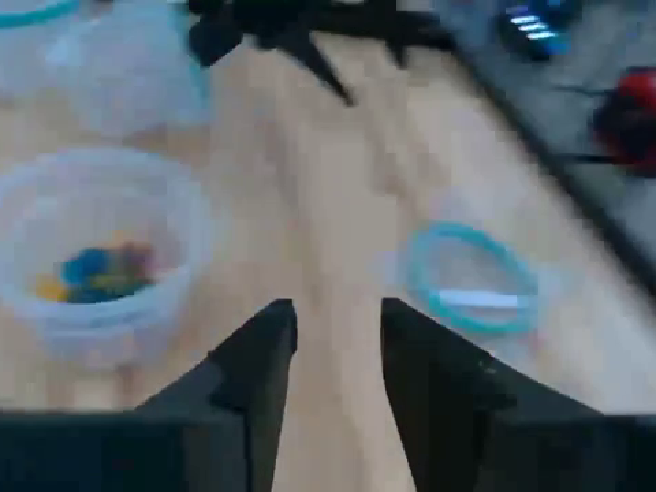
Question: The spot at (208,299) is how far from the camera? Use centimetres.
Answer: ~26.9 centimetres

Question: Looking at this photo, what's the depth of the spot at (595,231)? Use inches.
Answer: ~17.2 inches

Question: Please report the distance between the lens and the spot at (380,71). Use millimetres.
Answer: ~559 millimetres

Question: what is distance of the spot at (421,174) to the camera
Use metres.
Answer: ~0.425 metres

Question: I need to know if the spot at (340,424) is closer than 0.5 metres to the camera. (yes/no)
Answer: yes

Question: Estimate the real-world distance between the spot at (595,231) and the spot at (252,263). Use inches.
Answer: ~13.2 inches

